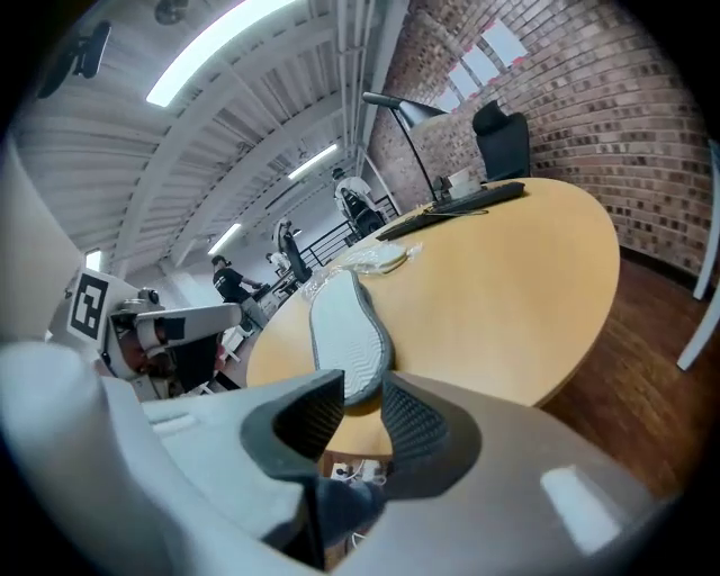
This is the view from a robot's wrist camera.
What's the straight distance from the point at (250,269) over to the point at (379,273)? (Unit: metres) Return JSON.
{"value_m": 5.54}

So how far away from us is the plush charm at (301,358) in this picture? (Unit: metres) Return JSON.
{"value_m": null}

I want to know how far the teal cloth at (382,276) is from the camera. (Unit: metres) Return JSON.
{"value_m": null}

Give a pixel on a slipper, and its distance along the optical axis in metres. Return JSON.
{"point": [347, 332], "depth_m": 0.18}

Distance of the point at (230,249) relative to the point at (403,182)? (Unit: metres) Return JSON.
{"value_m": 5.22}

